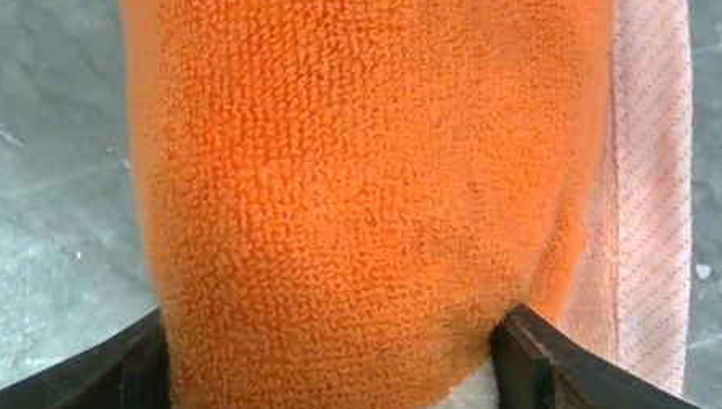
<question>Give the depth of the spot at 44,291 relative to the camera.
A) 17.3 centimetres
B) 8.2 centimetres
C) 36.5 centimetres</question>
<answer>A</answer>
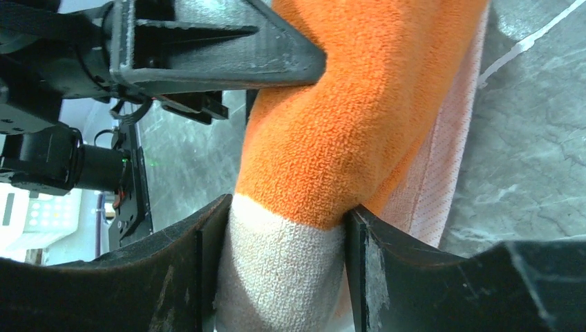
<question>Give the depth of the spot at 115,139 relative to the camera.
A) 49.2 centimetres
B) 19.8 centimetres
C) 31.2 centimetres</question>
<answer>A</answer>
